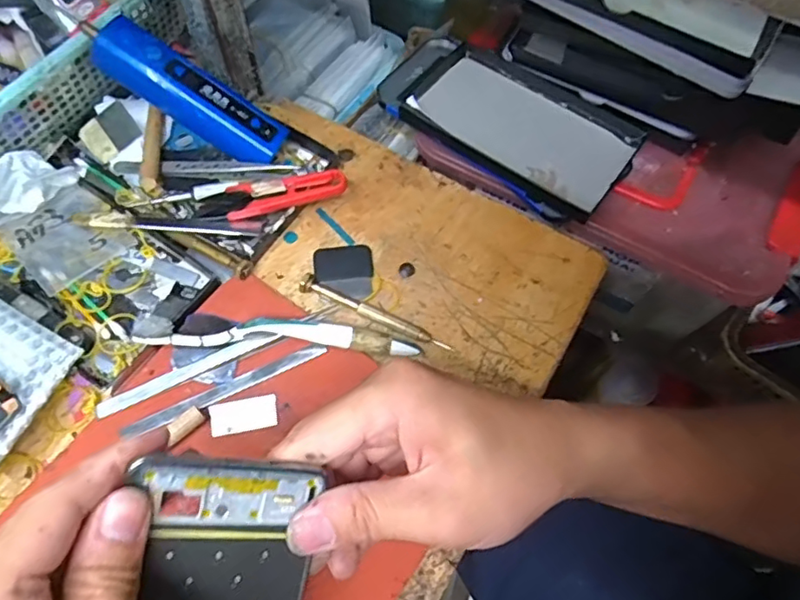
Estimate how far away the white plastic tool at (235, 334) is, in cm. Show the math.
Edges: (131, 336), (353, 339)
Actual span across the view ~ 13.5 cm
Span in pixels = sqrt((353 - 131)**2 + (339 - 336)**2) = 222 px
Focal length ~ 580 px
Distance from the camera = focal length * actual span / span in pixels = 580 * 13.5 / 222 = 35.3 cm
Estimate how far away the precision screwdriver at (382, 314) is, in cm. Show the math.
Edges: (299, 283), (452, 348)
Actual span across the view ~ 10.7 cm
Span in pixels = sqrt((452 - 299)**2 + (348 - 283)**2) = 166 px
Distance from the camera = focal length * actual span / span in pixels = 580 * 10.7 / 166 = 37.4 cm
